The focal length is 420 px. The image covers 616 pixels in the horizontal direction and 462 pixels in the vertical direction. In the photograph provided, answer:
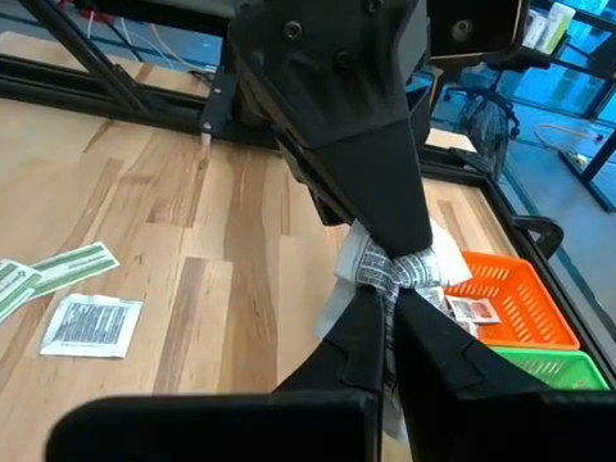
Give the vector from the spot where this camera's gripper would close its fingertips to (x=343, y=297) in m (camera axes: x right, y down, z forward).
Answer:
(-0.013, -0.001, 0.002)

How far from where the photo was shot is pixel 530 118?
341.5cm

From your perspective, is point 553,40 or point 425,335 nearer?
point 425,335

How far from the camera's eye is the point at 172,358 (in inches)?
12.75

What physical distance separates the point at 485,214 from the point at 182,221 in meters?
0.410

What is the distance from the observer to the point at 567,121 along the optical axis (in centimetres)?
350.5

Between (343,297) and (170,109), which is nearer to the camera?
(343,297)

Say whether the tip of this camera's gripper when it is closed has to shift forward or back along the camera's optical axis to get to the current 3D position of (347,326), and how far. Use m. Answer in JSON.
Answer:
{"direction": "back", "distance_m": 0.028}

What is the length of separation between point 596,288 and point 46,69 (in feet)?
7.624

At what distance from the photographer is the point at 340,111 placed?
0.385 feet

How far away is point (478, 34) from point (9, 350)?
34.8cm

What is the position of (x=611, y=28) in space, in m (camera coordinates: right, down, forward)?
(1.766, -1.181, 2.215)

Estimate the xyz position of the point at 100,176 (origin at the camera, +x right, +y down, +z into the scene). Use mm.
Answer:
(-216, -57, 458)

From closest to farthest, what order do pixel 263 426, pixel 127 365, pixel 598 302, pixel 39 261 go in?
pixel 263 426, pixel 127 365, pixel 39 261, pixel 598 302

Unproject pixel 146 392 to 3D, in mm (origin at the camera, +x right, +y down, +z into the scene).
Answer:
(-111, 113, 302)

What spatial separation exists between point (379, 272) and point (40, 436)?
270mm

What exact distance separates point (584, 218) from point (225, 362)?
2.817 m

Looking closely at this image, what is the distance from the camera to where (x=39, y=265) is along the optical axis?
36.1cm

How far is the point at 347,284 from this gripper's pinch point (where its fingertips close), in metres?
0.013

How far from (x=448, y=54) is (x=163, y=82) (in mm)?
562

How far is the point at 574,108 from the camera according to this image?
350.5cm

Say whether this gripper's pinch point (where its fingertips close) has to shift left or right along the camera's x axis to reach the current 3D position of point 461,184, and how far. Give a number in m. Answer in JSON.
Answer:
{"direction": "right", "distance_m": 0.219}

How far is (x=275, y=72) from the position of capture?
0.121 meters

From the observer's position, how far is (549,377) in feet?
1.140

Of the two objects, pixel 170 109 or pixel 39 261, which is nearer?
pixel 39 261

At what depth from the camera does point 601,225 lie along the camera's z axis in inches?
96.52

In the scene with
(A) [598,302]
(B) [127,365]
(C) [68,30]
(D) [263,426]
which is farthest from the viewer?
(A) [598,302]
